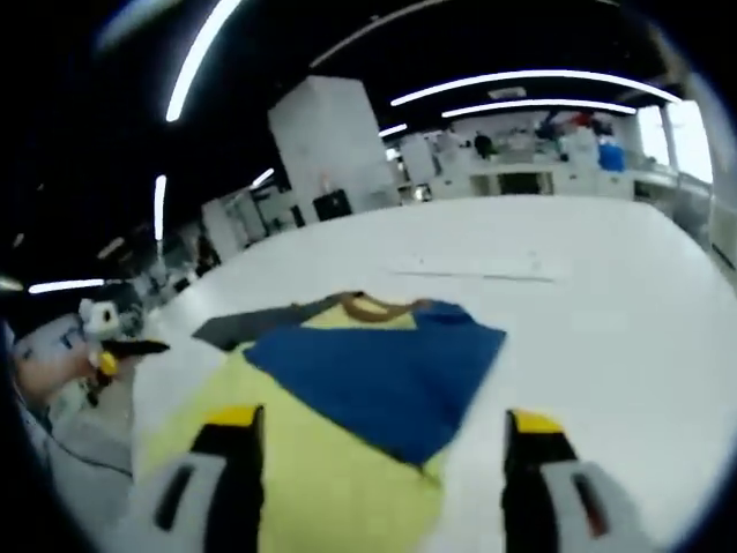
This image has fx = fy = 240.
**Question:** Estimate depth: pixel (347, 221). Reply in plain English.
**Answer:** About 1.13 metres.

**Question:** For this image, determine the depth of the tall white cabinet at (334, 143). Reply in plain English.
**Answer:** That's 2.47 metres.

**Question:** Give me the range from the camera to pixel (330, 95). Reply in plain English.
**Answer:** 2.35 metres, roughly.

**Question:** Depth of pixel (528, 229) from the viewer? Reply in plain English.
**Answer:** 0.43 metres from the camera.

